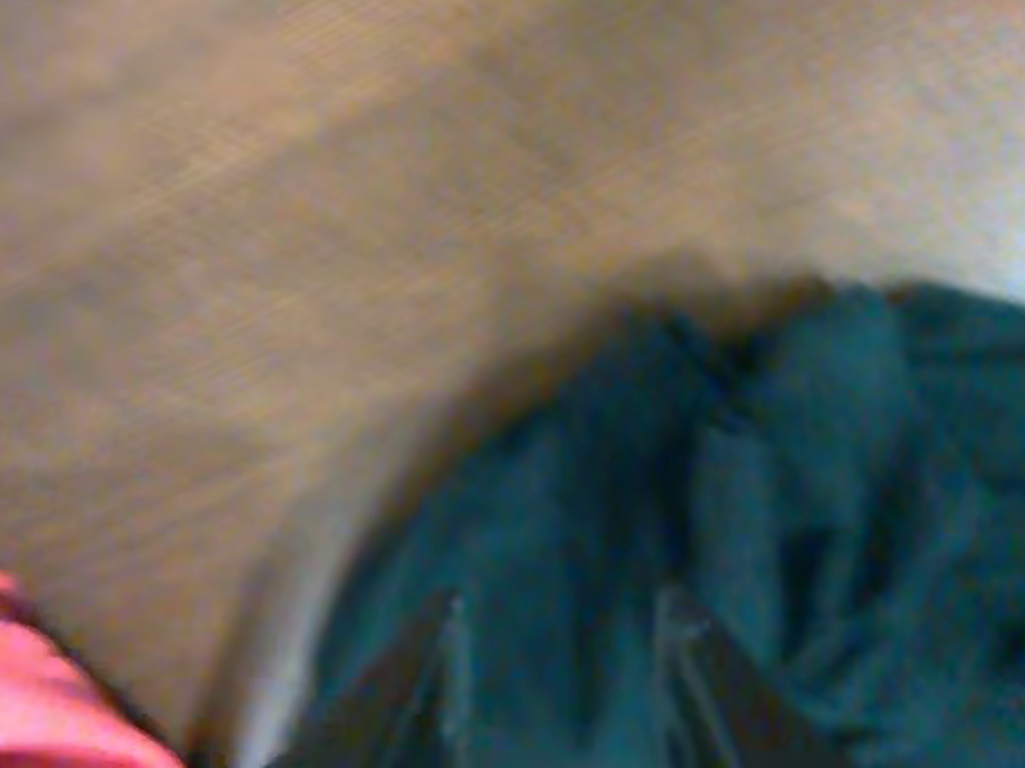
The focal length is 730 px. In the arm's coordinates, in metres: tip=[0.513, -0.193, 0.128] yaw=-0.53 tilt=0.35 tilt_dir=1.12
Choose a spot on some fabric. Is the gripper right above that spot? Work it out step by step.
Fabric: pixel (954, 487)
Where the gripper would land: (574, 438)
Offset right in the picture ≈ 0.110 m
Offset up in the picture ≈ -0.013 m
Picture right, in the arm's axes = (cos(yaw), sin(yaw)) = (cos(-0.53), sin(-0.53)) = (0.863, -0.506)
Picture up, in the arm's axes = (-sin(yaw), cos(yaw)) = (0.506, 0.863)
Move = offset right · picture right + offset up · picture up = 0.110 · (0.863, -0.506) + (-0.013) · (0.506, 0.863) = (0.088, -0.067) m
Target = tip + move = (0.513, -0.193) + (0.088, -0.067) = (0.601, -0.260) m
Distance to move = √(0.088² + (-0.067)²) = 0.111 m
Lined up (within 0.02 m)? 0.111 ≥ 0.02, so no
